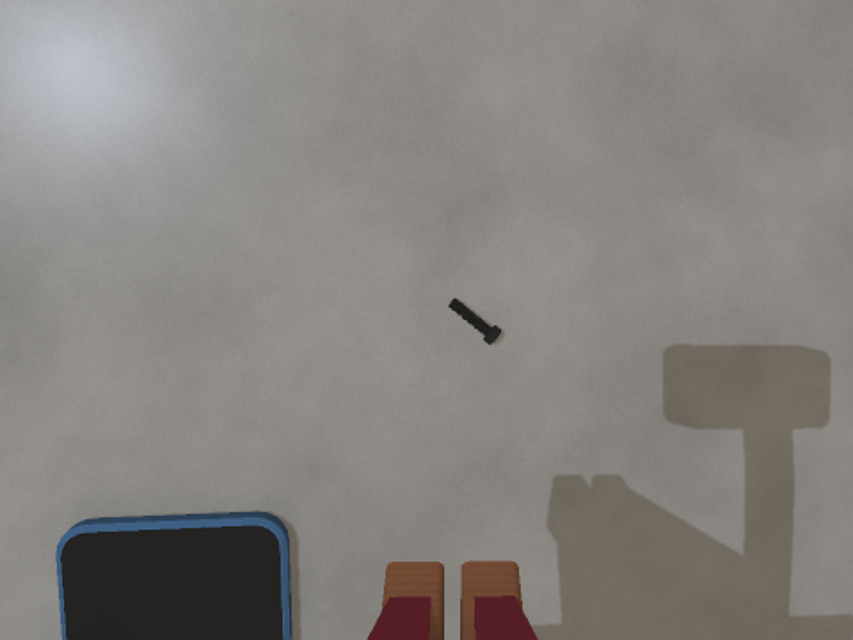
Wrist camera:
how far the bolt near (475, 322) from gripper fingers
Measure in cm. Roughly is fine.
12 cm.

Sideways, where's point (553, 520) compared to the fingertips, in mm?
Right: 33 mm.

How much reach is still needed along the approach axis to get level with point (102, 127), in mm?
137 mm.

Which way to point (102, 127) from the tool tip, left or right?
Left.

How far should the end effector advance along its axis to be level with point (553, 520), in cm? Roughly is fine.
11 cm.

